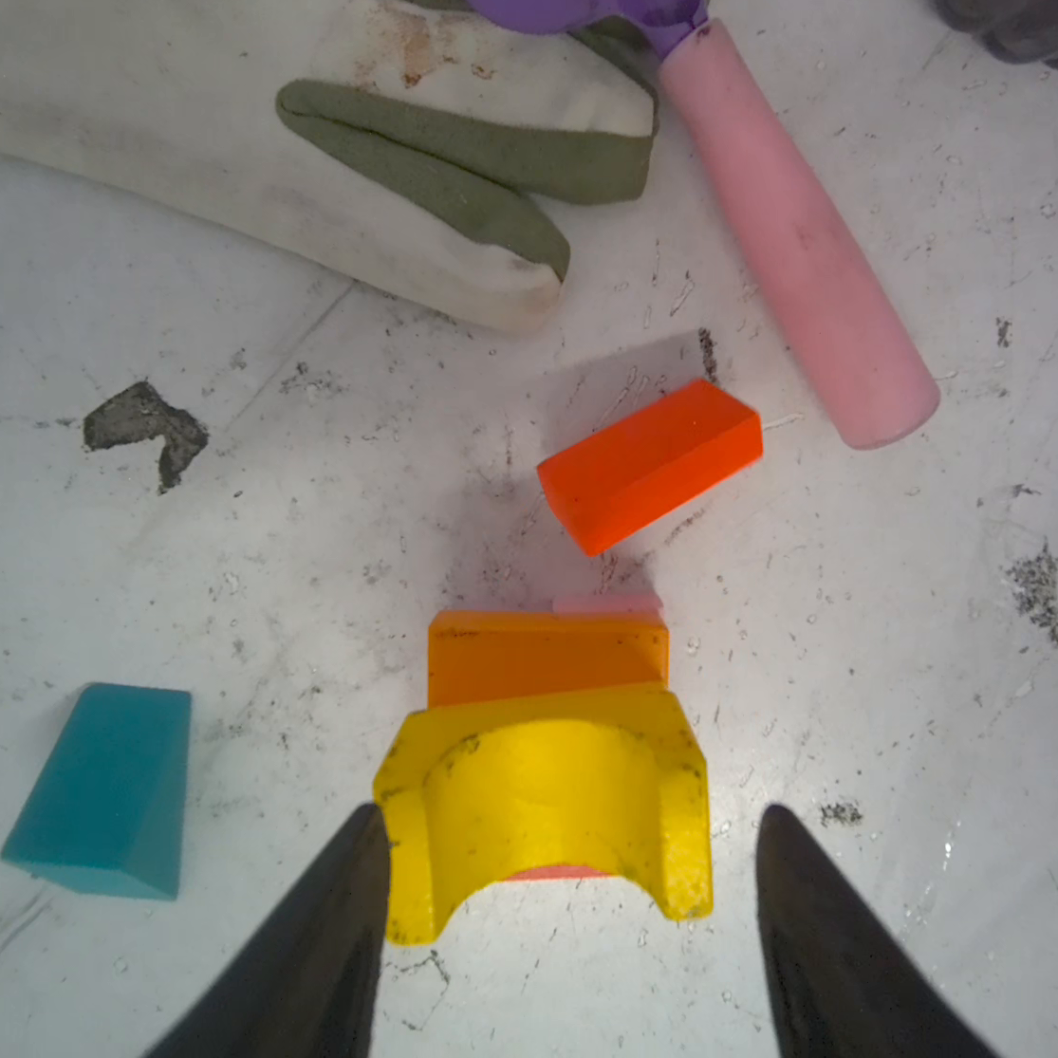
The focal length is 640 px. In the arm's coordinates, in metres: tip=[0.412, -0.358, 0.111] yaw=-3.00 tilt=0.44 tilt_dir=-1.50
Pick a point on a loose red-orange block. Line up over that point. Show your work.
Loose red-orange block: pixel (649, 466)
Where the gripper would land: (568, 757)
Error right in the image ≈ 0.020 m
Error up in the image ≈ 0.053 m
Image right, in the arm's axes = (cos(yaw), sin(yaw)) = (cos(-3.00), sin(-3.00)) = (-0.990, -0.141)
Image up, in the arm's axes = (-sin(yaw), cos(yaw)) = (0.141, -0.990)
Move = error right × image right + error up × image up = 0.020 × (-0.990, -0.141) + 0.053 × (0.141, -0.990) = (-0.012, -0.055) m
Target = tip + move = (0.412, -0.358) + (-0.012, -0.055) = (0.400, -0.413) m
Length of the move = √((-0.012)² + (-0.055)²) = 0.056 m
Lined up already (within 0.02 m)? 0.056 ≥ 0.02, so no
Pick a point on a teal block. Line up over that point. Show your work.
Teal block: pixel (103, 793)
Where the gripper would land: (568, 757)
Error right in the image ≈ -0.118 m
Error up in the image ≈ -0.025 m
Image right, in the arm's axes = (cos(yaw), sin(yaw)) = (cos(-3.00), sin(-3.00)) = (-0.990, -0.141)
Image up, in the arm's axes = (-sin(yaw), cos(yaw)) = (0.141, -0.990)
Move = error right × image right + error up × image up = -0.118 × (-0.990, -0.141) + (-0.025) × (0.141, -0.990) = (0.113, 0.041) m
Target = tip + move = (0.412, -0.358) + (0.113, 0.041) = (0.525, -0.317) m
Length of the move = √(0.113² + 0.041²) = 0.120 m
Lined up already (within 0.02 m)? 0.120 ≥ 0.02, so no
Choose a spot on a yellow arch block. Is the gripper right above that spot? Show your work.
Yellow arch block: pixel (542, 786)
Where the gripper would land: (568, 757)
Error right in the image ≈ -0.006 m
Error up in the image ≈ -0.005 m
Image right, in the arm's axes = (cos(yaw), sin(yaw)) = (cos(-3.00), sin(-3.00)) = (-0.990, -0.141)
Image up, in the arm's axes = (-sin(yaw), cos(yaw)) = (0.141, -0.990)
Move = error right × image right + error up × image up = -0.006 × (-0.990, -0.141) + (-0.005) × (0.141, -0.990) = (0.005, 0.006) m
Target = tip + move = (0.412, -0.358) + (0.005, 0.006) = (0.417, -0.352) m
Length of the move = √(0.005² + 0.006²) = 0.008 m
Lined up (within 0.02 m)? 0.008 < 0.02, so yes
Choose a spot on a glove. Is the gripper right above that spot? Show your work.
Glove: pixel (80, 67)
Where the gripper would land: (568, 757)
Error right in the image ≈ -0.119 m
Error up in the image ≈ 0.145 m
Image right, in the arm's axes = (cos(yaw), sin(yaw)) = (cos(-3.00), sin(-3.00)) = (-0.990, -0.141)
Image up, in the arm's axes = (-sin(yaw), cos(yaw)) = (0.141, -0.990)
Move = error right × image right + error up × image up = -0.119 × (-0.990, -0.141) + 0.145 × (0.141, -0.990) = (0.138, -0.127) m
Target = tip + move = (0.412, -0.358) + (0.138, -0.127) = (0.550, -0.485) m
Length of the move = √(0.138² + (-0.127)²) = 0.188 m
Lined up (within 0.02 m)? 0.188 ≥ 0.02, so no
